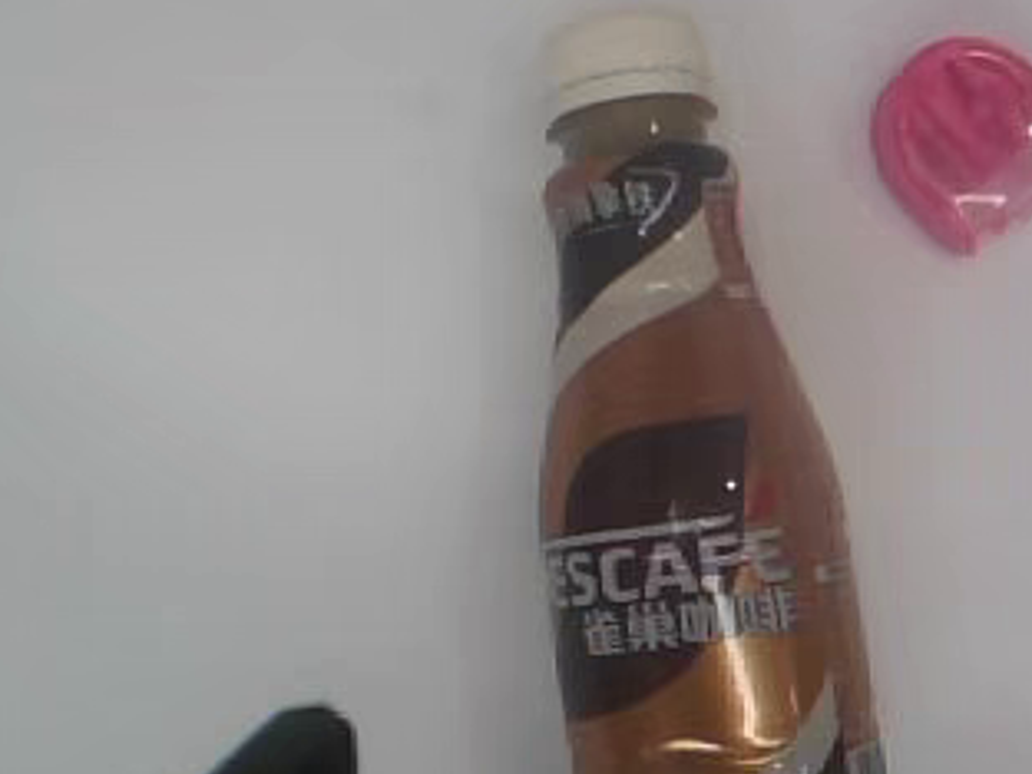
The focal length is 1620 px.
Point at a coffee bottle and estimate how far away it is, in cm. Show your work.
Pixel: (692, 613)
Endpoints: (539, 488), (828, 448)
Size in pixels = sqrt((828 - 539)^2 + (488 - 448)^2) = 292 px
Physical size ≈ 5.3 cm
Depth = focal length * physical size / size in pixels = 1620 * 5.3 / 292 = 29.4 cm
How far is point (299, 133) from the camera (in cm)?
33.2
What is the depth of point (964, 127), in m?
0.333
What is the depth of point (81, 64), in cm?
32.8
